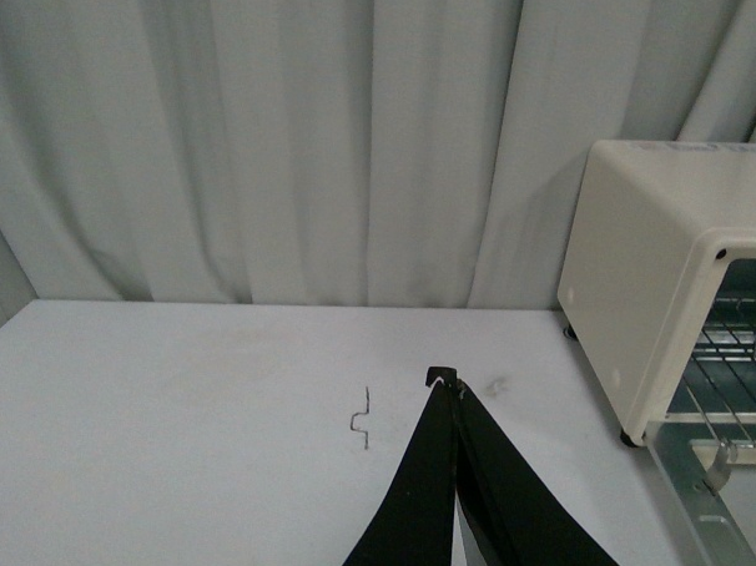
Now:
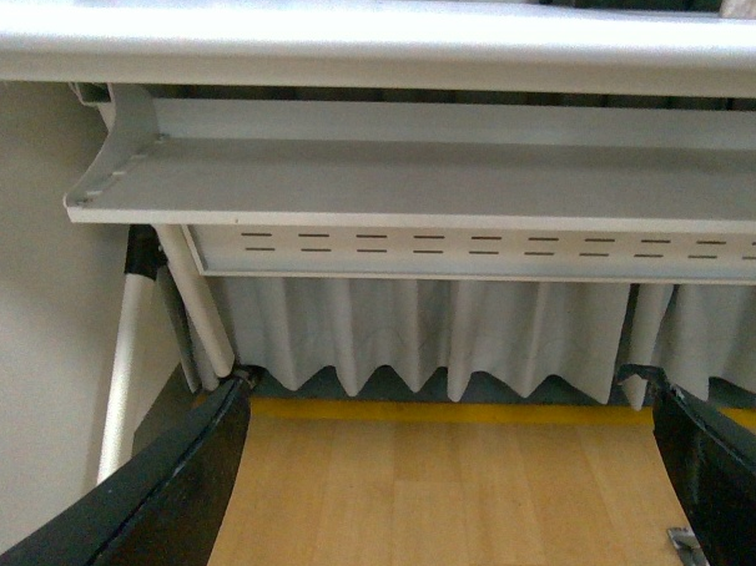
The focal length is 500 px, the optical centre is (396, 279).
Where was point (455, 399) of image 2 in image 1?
hidden
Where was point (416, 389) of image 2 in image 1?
hidden
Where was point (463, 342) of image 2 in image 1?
hidden
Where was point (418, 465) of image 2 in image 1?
hidden
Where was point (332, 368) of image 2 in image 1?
hidden
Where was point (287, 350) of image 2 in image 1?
hidden
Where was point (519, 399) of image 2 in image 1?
hidden
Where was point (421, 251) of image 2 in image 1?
hidden
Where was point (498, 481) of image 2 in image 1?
hidden
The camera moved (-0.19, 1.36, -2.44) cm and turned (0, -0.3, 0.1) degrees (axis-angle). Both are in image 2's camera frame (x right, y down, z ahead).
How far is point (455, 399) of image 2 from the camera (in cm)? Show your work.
In image 1: hidden, so can't triangulate
Depth ≈ 96.4 cm
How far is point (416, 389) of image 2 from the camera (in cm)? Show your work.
In image 1: hidden, so can't triangulate
Depth ≈ 97.7 cm
